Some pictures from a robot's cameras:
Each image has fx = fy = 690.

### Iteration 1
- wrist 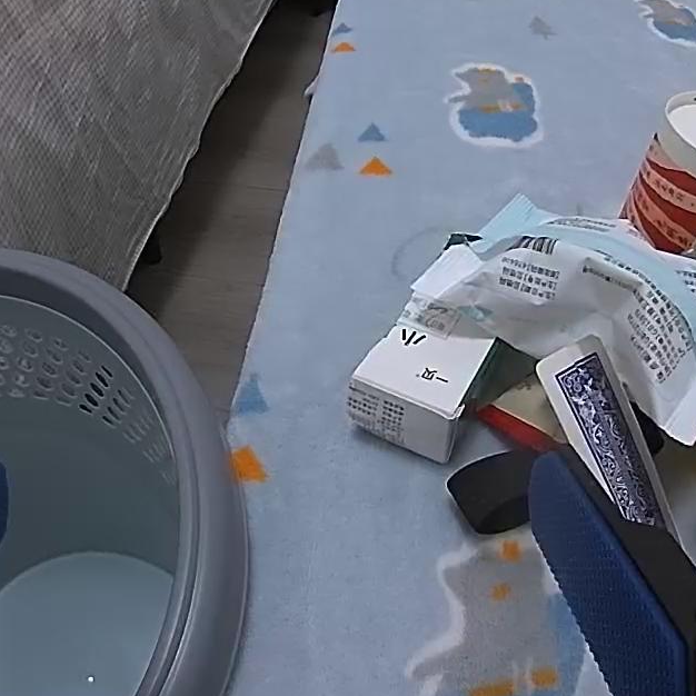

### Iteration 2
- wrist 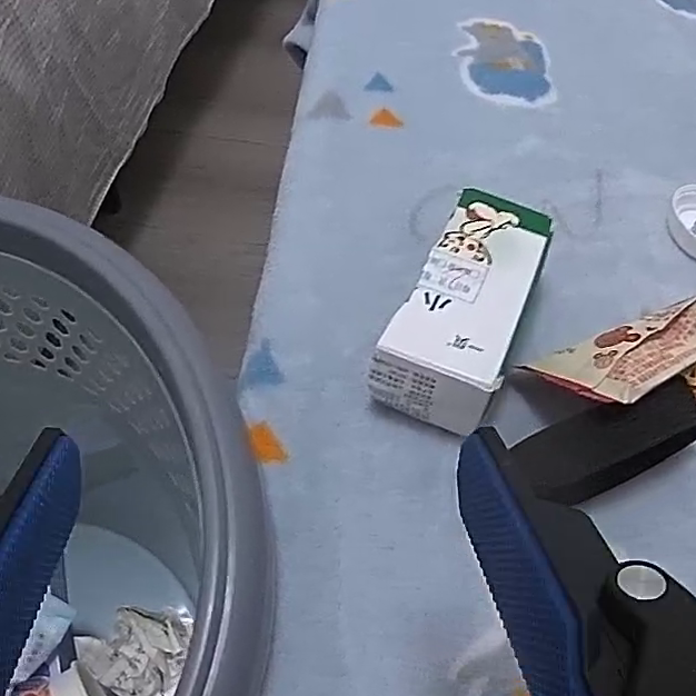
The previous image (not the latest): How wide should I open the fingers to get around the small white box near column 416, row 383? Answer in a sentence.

A grasp on the small white box near column 416, row 383 requires a jaw opening of about 45 mm.

